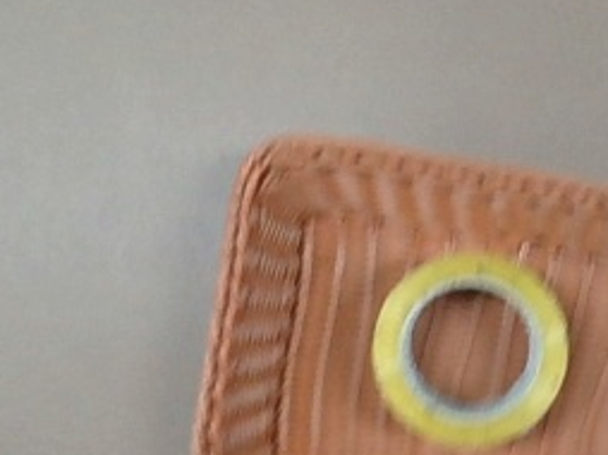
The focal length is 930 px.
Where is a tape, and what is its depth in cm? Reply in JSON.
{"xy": [448, 422], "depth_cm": 55.1}
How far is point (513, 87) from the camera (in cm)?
58.2
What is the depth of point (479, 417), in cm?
55.3
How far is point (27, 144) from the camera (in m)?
0.61
